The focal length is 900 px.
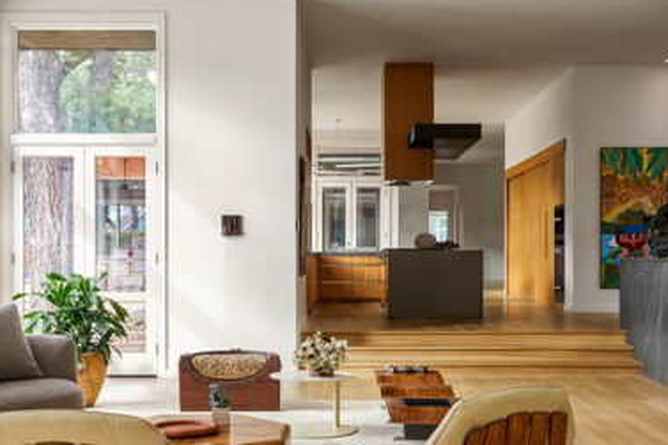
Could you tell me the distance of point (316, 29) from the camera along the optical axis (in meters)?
9.65

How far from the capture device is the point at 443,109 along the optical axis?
48.6ft

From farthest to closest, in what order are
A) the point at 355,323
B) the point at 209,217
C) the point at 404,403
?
the point at 355,323, the point at 209,217, the point at 404,403

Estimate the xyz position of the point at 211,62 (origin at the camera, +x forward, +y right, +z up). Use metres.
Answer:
(8.29, -1.11, 1.45)

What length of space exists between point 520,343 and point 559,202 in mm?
3771

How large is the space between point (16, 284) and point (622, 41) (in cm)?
692

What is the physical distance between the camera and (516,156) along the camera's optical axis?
594 inches

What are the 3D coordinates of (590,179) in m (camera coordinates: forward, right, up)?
(11.25, 3.23, 0.53)

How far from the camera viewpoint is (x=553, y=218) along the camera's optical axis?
40.4 ft

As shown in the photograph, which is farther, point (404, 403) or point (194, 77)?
point (194, 77)

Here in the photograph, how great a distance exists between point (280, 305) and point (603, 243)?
4888 millimetres

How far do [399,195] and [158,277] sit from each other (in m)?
11.0

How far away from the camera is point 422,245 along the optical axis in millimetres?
10995

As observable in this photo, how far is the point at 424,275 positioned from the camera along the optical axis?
10764 mm

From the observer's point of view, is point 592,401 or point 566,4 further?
point 566,4

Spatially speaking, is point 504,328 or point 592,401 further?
point 504,328

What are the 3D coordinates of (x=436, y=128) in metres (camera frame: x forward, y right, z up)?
(10.43, 1.19, 1.08)

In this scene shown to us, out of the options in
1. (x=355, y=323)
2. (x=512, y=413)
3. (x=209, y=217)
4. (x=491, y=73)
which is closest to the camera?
(x=512, y=413)

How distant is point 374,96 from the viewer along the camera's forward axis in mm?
13578

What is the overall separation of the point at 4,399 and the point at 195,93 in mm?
4021

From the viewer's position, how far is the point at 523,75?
39.5ft

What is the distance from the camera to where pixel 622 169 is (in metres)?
11.2

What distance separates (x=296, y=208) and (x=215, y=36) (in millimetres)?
1742
